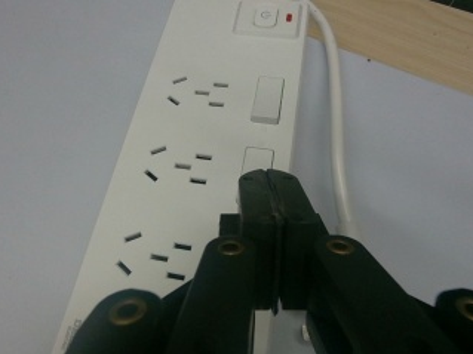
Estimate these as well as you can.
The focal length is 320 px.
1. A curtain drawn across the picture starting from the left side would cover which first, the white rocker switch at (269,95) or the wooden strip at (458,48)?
the white rocker switch
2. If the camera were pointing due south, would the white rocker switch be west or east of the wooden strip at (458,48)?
east
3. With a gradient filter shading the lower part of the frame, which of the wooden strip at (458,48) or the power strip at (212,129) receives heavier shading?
the power strip
